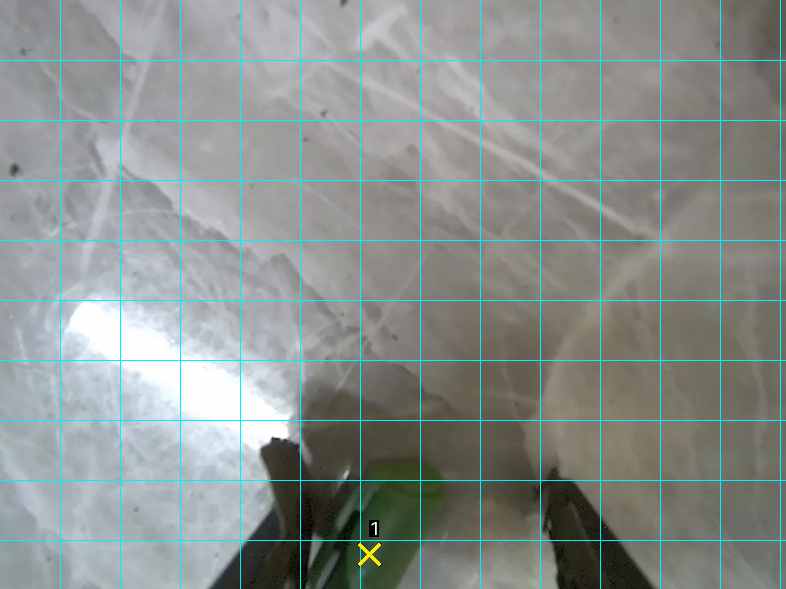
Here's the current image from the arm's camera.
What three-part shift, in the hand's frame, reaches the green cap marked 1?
1.0 cm to the left, 0.0 cm down, 0.8 cm back
